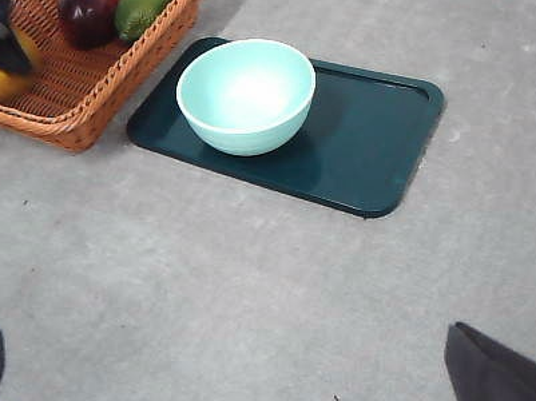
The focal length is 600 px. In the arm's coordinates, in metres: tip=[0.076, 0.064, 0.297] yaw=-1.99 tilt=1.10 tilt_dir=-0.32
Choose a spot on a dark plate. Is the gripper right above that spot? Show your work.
Dark plate: pixel (374, 141)
Where the gripper would land: below the picture
Error right in the picture ≈ 0.082 m
Error up in the picture ≈ 0.332 m
Picture right, in the arm's axes = (cos(yaw), sin(yaw)) = (cos(-1.99), sin(-1.99)) = (-0.407, -0.913)
Picture up, in the arm's axes = (-sin(yaw), cos(yaw)) = (0.913, -0.407)
Move = error right × picture right + error up × picture up = 0.082 × (-0.407, -0.913) + 0.332 × (0.913, -0.407) = (0.270, -0.210) m
Target = tip + move = (0.076, 0.064) + (0.270, -0.210) = (0.346, -0.146) m
Length of the move = √(0.270² + (-0.210)²) = 0.342 m
Lined up (within 0.02 m)? 0.342 ≥ 0.02, so no
